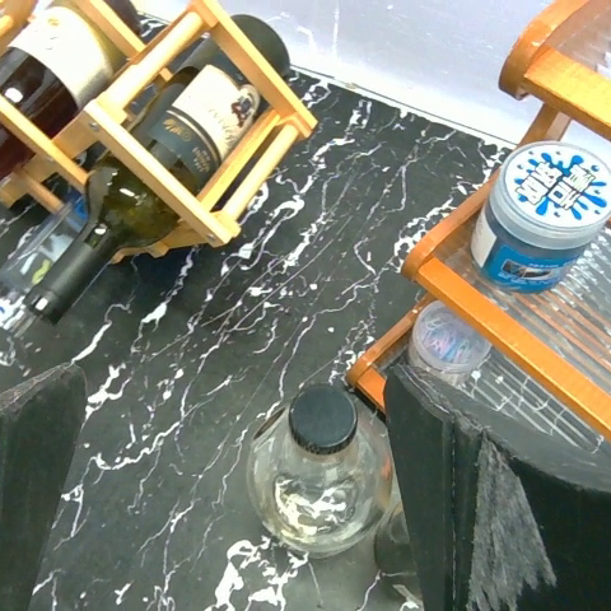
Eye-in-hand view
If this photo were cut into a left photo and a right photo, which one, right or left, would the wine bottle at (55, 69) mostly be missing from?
Right

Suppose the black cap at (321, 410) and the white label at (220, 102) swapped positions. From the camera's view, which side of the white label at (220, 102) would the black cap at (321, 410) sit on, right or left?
Left

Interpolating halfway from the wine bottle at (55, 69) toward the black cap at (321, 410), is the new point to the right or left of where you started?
Right

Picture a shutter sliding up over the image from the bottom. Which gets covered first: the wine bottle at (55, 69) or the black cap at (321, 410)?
The black cap

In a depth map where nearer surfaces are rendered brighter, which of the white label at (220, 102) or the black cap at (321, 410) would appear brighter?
The black cap

